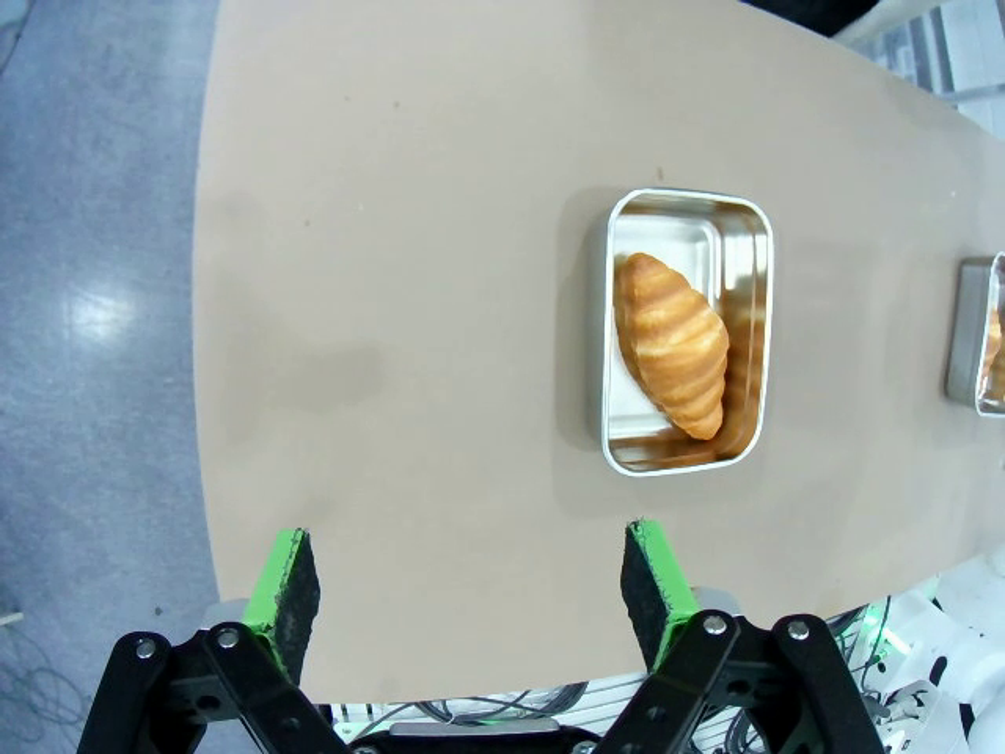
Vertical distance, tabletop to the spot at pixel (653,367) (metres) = 0.037
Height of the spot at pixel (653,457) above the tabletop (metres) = 0.021
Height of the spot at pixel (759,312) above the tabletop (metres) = 0.038
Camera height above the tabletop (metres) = 0.378
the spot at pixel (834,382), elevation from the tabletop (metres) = 0.000
